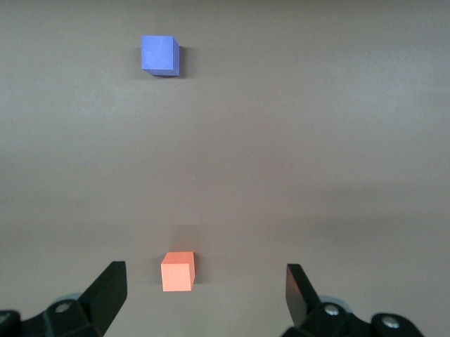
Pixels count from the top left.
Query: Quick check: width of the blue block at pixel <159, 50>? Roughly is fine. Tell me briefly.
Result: Around 7 centimeters, I'd say.
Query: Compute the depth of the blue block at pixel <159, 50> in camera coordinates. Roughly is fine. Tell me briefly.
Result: Looks like 50 centimeters.
